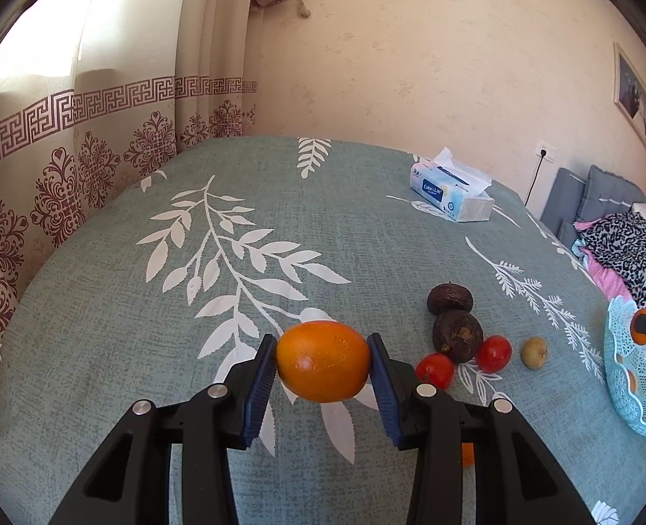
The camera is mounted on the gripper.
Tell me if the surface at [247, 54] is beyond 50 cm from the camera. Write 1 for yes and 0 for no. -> 1
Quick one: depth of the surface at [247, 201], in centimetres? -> 31.5 cm
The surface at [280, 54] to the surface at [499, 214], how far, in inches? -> 40.0 in
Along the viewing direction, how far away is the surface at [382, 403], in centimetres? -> 8.1 cm
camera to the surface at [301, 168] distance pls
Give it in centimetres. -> 42.3 cm
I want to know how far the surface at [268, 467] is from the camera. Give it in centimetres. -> 10.5 cm
